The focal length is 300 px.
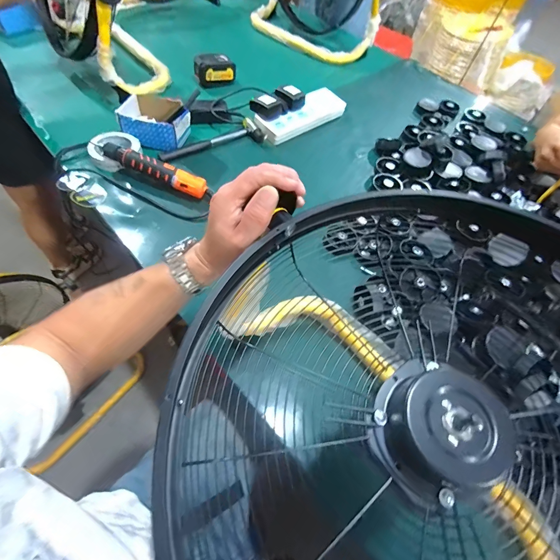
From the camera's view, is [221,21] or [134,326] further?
[221,21]

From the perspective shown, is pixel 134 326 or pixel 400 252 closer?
pixel 134 326

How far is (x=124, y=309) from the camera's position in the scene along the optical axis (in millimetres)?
332

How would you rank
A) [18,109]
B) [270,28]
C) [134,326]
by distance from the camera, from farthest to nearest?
[270,28] → [18,109] → [134,326]

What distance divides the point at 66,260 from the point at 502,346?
170.7 centimetres

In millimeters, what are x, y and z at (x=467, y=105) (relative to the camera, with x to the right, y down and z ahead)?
(645, -602, 1042)

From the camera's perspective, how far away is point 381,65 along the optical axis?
1.173 m

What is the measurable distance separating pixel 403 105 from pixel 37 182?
1.269 metres

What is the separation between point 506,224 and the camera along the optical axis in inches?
27.70

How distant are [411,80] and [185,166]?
3.038ft

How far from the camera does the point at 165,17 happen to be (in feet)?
4.551

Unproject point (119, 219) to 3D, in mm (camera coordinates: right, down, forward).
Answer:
(-333, -127, 628)

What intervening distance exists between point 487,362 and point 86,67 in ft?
4.269

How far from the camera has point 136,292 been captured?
0.334 m

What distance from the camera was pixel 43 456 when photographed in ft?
3.614

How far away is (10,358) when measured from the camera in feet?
0.866

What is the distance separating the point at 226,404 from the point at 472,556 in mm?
276

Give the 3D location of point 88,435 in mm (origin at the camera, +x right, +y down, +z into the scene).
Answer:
(-699, 570, 1107)

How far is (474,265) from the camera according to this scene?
586 millimetres

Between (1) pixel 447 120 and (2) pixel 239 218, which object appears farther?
(1) pixel 447 120

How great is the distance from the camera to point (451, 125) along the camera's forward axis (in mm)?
982

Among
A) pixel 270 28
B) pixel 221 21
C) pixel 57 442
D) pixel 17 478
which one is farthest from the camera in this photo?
pixel 221 21

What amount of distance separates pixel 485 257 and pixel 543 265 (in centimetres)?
15.6
